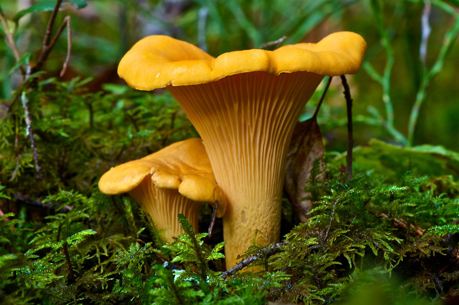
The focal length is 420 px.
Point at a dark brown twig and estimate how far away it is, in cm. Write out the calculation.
Position in the image: (349, 126)
Edges: (343, 75), (350, 179)
Apparent size = sqrt((350 - 343)^2 + (179 - 75)^2) = 104 px
Real size: about 3.5 cm
Distance = focal length * real size / apparent size = 420 * 3.5 / 104 = 14.1 cm
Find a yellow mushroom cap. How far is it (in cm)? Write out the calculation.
Position in the image: (208, 68)
Edges: (118, 66), (364, 52)
Apparent size = sqrt((364 - 118)^2 + (66 - 52)^2) = 246 px
Real size: about 6.3 cm
Distance = focal length * real size / apparent size = 420 * 6.3 / 246 = 10.8 cm
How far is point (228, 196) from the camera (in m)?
0.133
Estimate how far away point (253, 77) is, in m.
0.112
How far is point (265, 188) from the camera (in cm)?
13.1
